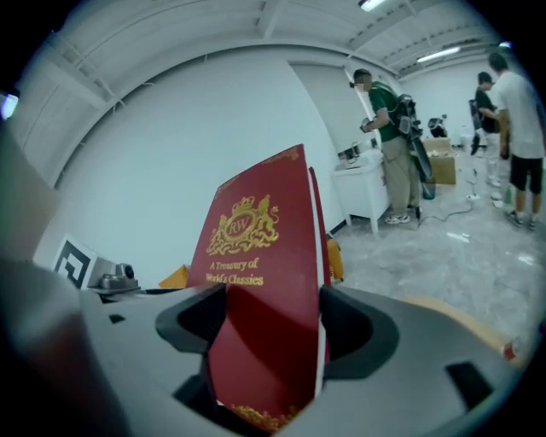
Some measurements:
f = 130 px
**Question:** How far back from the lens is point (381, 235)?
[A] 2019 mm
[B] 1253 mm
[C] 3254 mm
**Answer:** B

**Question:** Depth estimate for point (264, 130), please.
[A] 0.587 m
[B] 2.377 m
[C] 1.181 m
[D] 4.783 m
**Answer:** C

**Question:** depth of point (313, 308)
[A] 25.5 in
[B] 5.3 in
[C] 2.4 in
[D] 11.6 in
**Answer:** C

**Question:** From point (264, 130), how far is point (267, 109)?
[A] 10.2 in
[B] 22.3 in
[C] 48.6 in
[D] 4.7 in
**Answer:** A

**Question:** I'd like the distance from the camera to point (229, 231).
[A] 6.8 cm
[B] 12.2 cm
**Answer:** B

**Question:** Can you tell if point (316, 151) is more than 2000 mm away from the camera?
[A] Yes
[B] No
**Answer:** B

